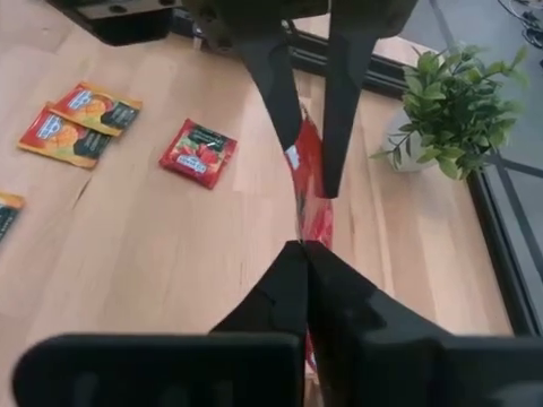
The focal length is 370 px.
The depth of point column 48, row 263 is 306 millimeters.
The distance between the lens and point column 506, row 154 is 2112 millimeters.
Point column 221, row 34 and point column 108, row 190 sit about 266 millimeters from each other.
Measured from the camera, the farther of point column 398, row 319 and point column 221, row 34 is point column 221, row 34.
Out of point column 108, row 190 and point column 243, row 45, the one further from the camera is point column 108, row 190.
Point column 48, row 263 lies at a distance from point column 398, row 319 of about 321 millimeters.
